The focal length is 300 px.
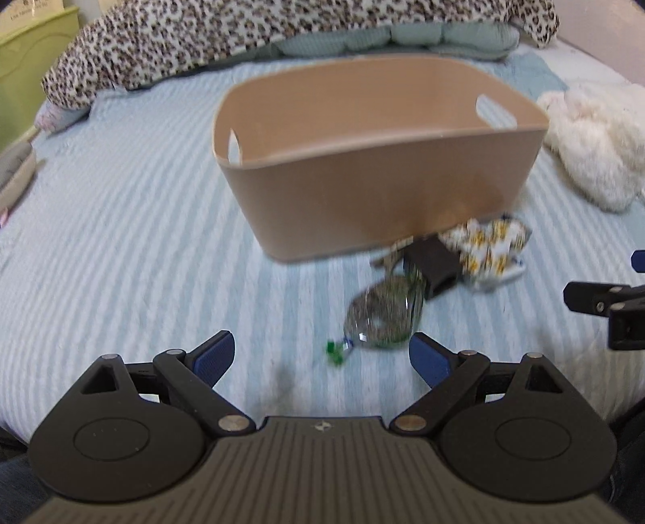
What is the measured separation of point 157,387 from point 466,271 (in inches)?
8.36

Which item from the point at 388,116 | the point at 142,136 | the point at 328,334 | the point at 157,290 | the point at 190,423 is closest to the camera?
the point at 190,423

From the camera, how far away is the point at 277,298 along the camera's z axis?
246 mm

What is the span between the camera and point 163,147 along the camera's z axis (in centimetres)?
40.9

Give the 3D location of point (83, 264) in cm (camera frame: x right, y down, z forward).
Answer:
(-29.5, 0.1, 28.4)

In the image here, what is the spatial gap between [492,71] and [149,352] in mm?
842

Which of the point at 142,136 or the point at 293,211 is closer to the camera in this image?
the point at 293,211

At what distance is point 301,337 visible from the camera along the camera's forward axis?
0.224 metres

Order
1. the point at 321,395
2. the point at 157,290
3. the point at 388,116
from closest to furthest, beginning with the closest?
the point at 321,395 < the point at 157,290 < the point at 388,116

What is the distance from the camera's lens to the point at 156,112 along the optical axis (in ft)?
1.694

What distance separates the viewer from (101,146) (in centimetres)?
45.9

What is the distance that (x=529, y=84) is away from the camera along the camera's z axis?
0.492 m

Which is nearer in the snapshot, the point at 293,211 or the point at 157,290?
the point at 293,211

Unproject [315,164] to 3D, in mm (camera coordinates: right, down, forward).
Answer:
(-4, -60, 176)

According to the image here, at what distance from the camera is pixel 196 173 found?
35.7 centimetres

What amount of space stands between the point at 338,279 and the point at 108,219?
31.7 centimetres

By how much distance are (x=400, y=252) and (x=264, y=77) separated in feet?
0.797

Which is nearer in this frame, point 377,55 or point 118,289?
point 118,289

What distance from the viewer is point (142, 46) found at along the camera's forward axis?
524 mm

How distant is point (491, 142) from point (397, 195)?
0.276 feet

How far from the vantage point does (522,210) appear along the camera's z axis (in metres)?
0.279

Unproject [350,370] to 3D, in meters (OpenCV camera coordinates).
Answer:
(0.019, 0.077, 0.207)

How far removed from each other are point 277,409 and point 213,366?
9.7 cm
